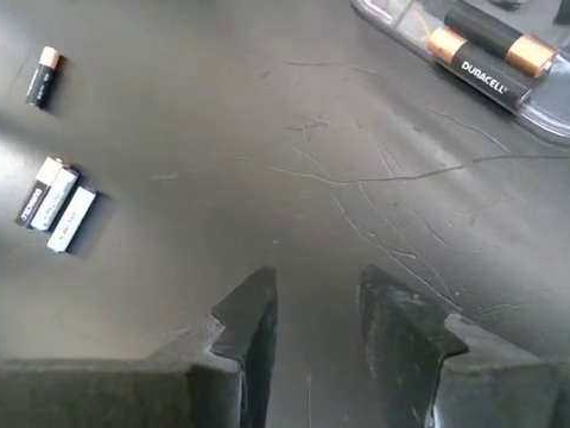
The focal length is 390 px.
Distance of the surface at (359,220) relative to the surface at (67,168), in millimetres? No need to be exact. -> My estimate is 187 mm.
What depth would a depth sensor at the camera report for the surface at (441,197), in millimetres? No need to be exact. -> Approximately 155 mm.
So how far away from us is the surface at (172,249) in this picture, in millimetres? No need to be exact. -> Somewhere near 202 mm.
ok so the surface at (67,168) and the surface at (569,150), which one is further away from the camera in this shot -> The surface at (67,168) is deeper.
